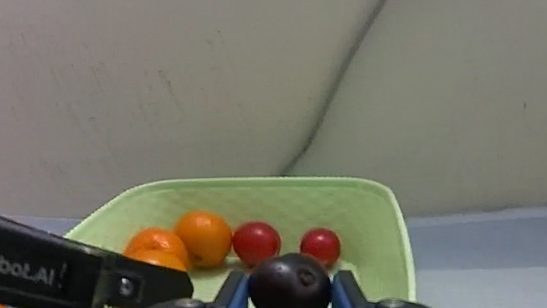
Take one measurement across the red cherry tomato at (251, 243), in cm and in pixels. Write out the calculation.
Physical span ≈ 2.7 cm
Edges: (235, 251), (276, 231)
Span in the image = √((276 - 235)² + (251 - 231)²) = 46 px
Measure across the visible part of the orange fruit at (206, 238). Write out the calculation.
Physical span ≈ 3.7 cm
Edges: (191, 210), (221, 263)
Span in the image = √((221 - 191)² + (263 - 210)²) = 61 px
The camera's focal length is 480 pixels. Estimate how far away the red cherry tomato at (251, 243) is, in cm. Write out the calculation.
Depth = focal length × physical span / span in the image = 480 × 2.7 / 46 = 28.2 cm
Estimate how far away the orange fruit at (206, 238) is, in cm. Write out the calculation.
Depth = focal length × physical span / span in the image = 480 × 3.7 / 61 = 29.1 cm
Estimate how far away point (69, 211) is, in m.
0.400
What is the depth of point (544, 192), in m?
0.346
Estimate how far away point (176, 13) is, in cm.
33.3
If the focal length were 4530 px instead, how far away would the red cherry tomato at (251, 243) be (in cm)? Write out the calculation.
Depth = focal length × physical span / span in the image = 4530 × 2.7 / 46 = 265.9 cm
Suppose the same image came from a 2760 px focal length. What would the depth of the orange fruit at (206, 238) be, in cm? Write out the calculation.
Depth = focal length × physical span / span in the image = 2760 × 3.7 / 61 = 167.4 cm
